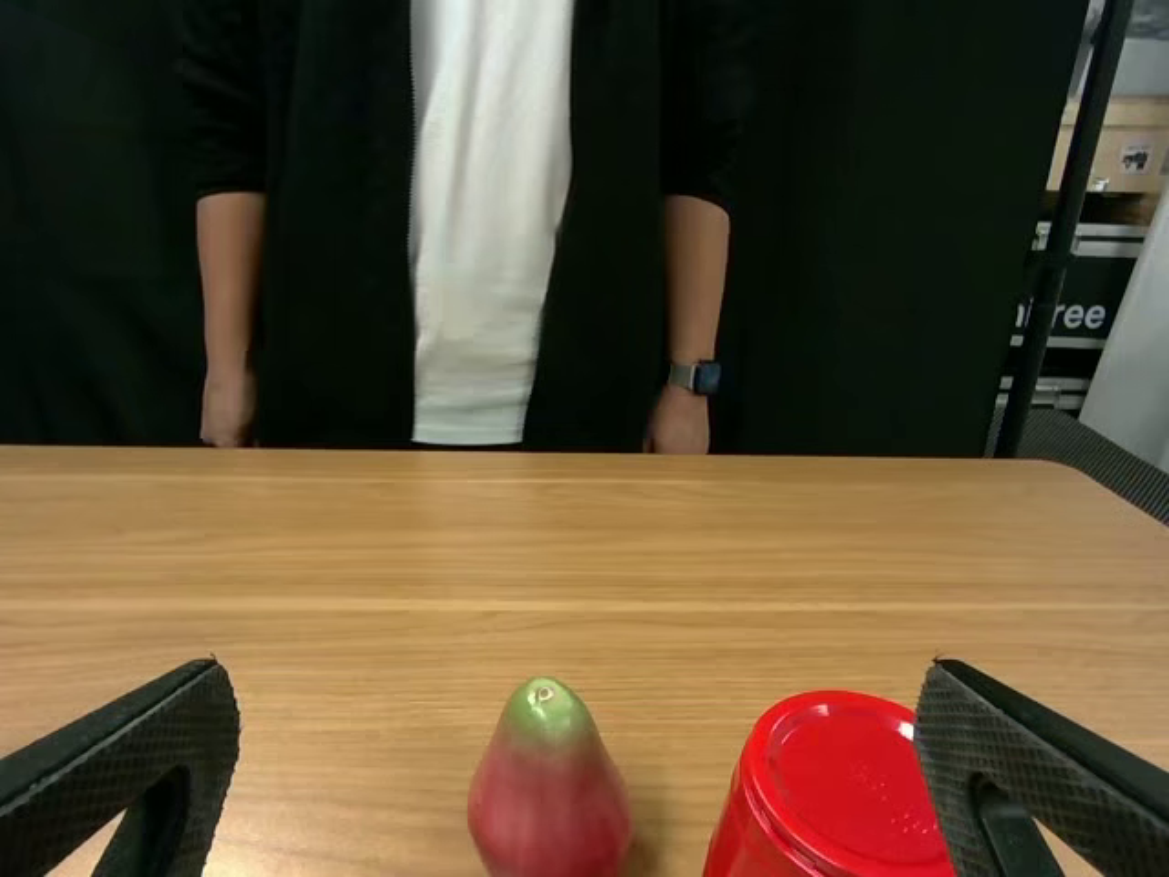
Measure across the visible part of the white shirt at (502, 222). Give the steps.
Actual size ~ 13.2 cm
Edges: (412, 221), (558, 223)
Size in the image = sqrt((558 - 412)**2 + (223 - 221)**2) = 146 px
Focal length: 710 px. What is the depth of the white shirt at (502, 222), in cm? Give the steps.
Distance = focal length * actual size / size in the image = 710 * 13.2 / 146 = 64.2 cm
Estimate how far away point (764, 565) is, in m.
0.474
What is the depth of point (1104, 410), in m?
1.926
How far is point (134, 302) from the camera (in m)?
0.758
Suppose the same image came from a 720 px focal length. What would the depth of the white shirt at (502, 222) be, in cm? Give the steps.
Distance = focal length * actual size / size in the image = 720 * 13.2 / 146 = 65.1 cm
